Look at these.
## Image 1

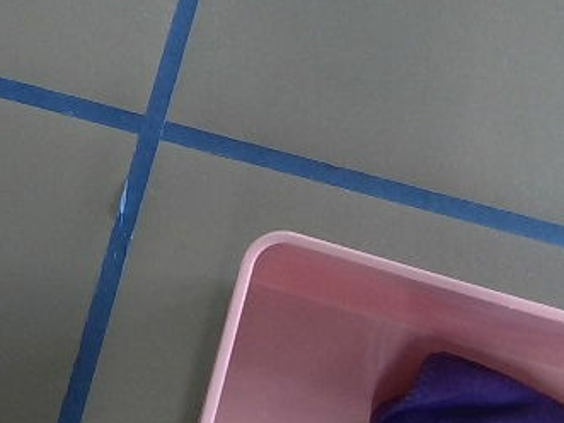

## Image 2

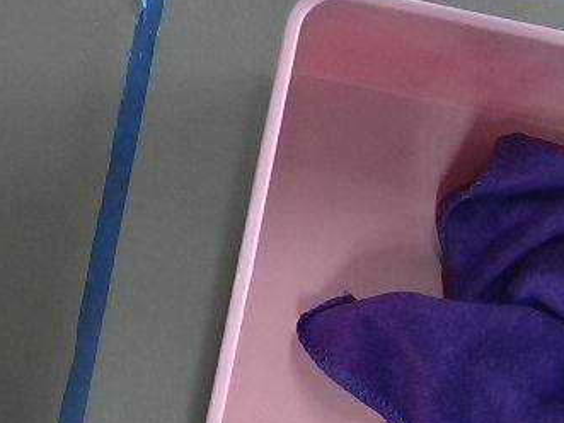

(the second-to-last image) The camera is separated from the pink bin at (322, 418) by 37.4 cm.
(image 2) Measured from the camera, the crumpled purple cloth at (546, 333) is 30.8 cm away.
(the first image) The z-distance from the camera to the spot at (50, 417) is 35.4 cm.
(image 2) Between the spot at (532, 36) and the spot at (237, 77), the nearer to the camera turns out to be the spot at (532, 36).
